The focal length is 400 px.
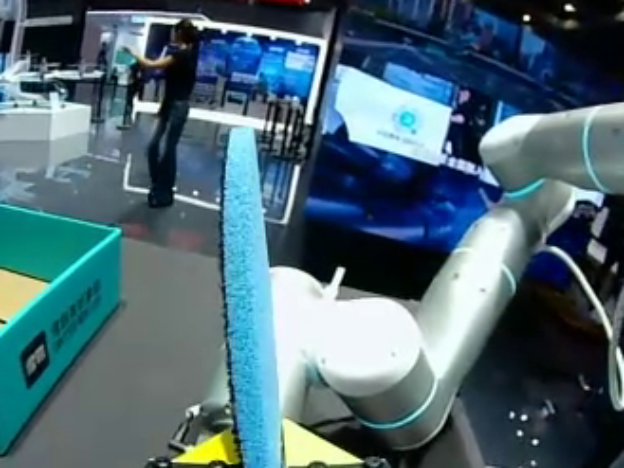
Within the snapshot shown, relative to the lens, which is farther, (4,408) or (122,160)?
(122,160)

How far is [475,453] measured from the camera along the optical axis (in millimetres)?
492

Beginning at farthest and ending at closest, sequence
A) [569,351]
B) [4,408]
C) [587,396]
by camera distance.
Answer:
[569,351] > [587,396] > [4,408]

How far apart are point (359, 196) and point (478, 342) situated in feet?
5.551

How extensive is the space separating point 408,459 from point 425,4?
1.977m

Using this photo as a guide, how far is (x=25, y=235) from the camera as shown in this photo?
586 millimetres

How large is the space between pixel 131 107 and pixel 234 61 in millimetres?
1695

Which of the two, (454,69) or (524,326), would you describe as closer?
(454,69)

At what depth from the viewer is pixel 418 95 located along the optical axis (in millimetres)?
1911

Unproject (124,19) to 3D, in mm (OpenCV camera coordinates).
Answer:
(-2754, -3359, 5018)

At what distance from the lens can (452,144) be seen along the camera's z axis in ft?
6.536

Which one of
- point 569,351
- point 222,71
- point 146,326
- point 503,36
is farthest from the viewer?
point 222,71

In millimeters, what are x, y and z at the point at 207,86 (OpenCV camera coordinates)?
(-1517, -2246, 5604)

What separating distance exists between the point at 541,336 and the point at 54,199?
416.7cm

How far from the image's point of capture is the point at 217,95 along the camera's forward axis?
225.27 inches

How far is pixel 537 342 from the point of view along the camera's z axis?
2517 mm

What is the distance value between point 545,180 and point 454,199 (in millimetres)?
1660

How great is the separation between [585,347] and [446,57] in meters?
2.471

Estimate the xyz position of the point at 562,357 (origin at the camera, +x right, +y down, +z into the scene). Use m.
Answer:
(1.820, 0.826, 2.383)

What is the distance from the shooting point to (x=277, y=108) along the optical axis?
19.093ft

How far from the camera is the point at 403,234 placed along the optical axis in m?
2.135

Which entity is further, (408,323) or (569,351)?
(569,351)

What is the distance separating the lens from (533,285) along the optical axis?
3.092 meters
